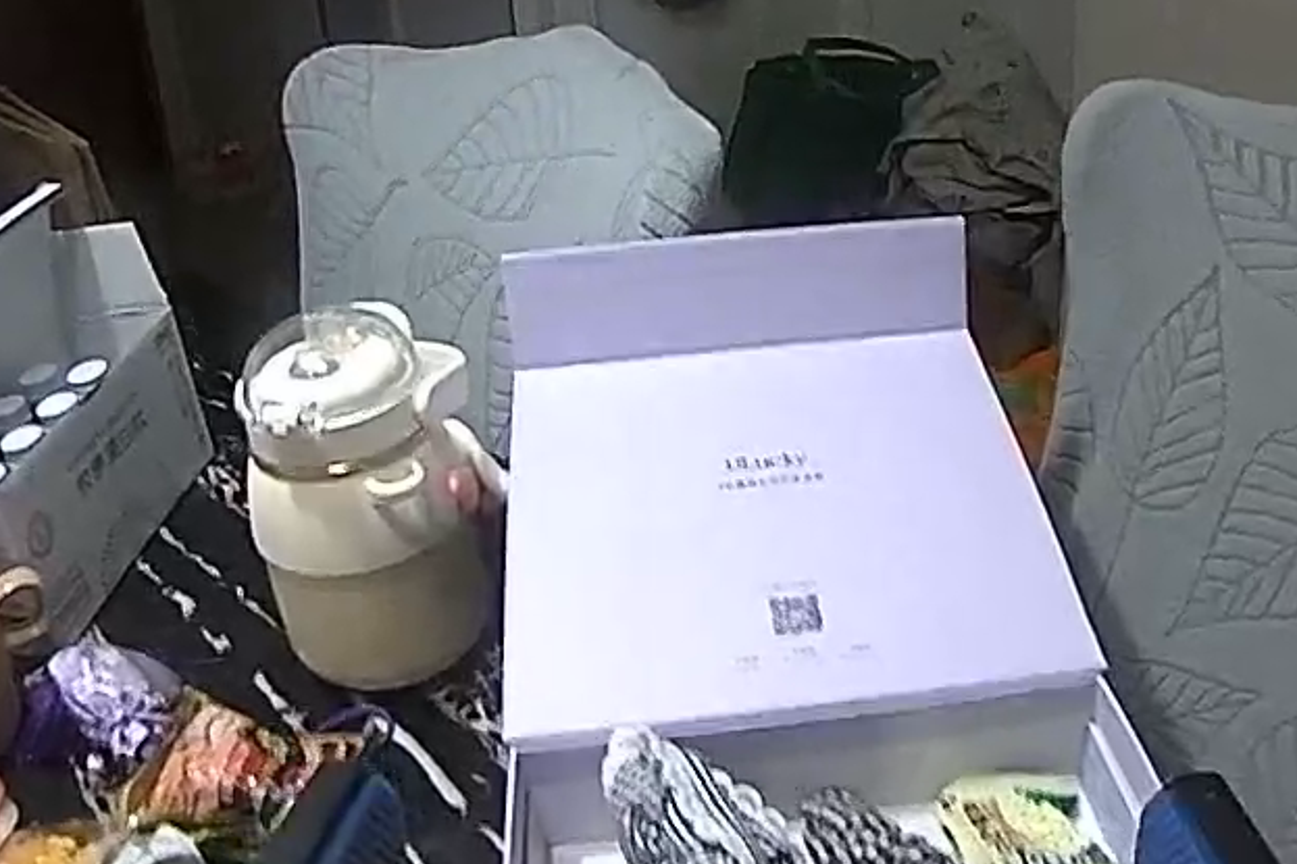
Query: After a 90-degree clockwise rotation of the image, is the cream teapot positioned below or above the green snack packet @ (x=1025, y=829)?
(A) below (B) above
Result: (B) above
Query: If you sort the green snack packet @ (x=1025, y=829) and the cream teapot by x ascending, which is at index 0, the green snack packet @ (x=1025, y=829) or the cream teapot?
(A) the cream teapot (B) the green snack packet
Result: (A) the cream teapot
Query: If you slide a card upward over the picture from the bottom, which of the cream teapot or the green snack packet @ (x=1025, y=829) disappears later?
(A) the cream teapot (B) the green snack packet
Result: (A) the cream teapot
